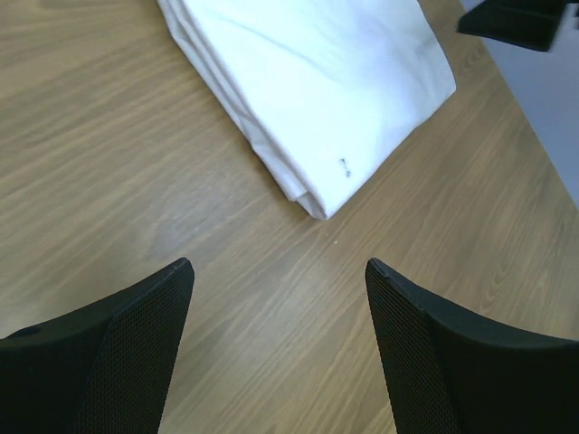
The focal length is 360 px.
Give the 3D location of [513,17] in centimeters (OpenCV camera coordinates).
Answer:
(17.8, -16.4, 28.2)

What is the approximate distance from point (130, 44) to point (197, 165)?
3.83 inches

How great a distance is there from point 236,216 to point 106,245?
0.09 metres

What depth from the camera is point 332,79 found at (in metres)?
0.30

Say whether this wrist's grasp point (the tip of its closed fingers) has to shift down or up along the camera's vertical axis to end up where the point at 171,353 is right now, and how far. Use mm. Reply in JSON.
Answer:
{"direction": "down", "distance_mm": 28}

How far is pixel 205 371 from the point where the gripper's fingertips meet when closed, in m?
0.13

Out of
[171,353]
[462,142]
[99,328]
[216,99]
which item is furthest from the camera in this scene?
[462,142]

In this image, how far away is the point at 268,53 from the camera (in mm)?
272

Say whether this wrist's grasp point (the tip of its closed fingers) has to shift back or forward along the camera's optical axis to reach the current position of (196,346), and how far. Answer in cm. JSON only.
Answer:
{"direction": "forward", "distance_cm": 8.9}

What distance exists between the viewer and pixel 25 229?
202 mm

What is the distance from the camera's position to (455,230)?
0.40m

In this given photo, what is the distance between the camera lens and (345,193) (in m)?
0.29

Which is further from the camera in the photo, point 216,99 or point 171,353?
point 216,99

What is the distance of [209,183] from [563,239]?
1.797ft

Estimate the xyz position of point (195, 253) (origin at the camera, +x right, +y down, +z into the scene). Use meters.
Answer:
(-0.067, 0.023, 0.249)

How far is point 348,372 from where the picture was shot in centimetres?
29.6

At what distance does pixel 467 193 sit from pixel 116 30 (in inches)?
15.56

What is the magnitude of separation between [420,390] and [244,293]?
0.19 metres

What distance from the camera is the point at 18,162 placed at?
206mm

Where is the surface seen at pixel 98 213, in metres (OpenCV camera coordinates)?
(-0.122, -0.005, 0.222)

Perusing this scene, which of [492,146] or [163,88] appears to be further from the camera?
[492,146]

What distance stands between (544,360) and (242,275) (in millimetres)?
230

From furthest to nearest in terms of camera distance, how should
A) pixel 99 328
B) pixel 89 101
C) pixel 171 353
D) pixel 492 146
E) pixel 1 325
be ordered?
pixel 492 146, pixel 89 101, pixel 1 325, pixel 171 353, pixel 99 328

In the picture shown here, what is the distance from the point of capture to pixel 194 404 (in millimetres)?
231

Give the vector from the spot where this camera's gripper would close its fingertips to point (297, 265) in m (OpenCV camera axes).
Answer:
(0.011, 0.017, 0.140)

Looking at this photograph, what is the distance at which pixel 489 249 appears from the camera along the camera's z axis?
43.0cm

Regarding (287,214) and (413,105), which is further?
(413,105)
